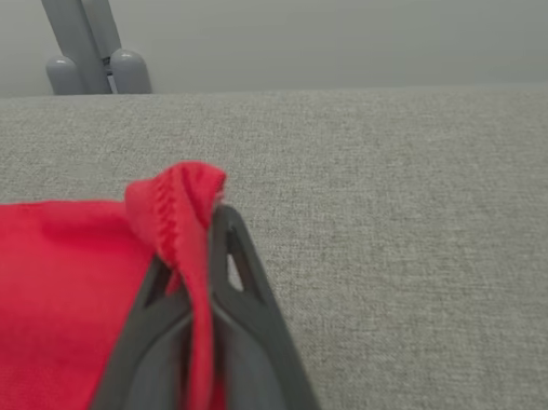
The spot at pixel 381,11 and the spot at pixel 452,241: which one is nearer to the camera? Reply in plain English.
The closer one is the spot at pixel 452,241.
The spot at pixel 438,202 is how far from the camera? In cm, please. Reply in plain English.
Around 20.7cm.
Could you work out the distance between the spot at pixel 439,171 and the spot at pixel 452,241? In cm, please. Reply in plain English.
3.8cm
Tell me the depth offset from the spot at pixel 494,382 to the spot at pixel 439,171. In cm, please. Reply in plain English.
Around 6.4cm deeper.
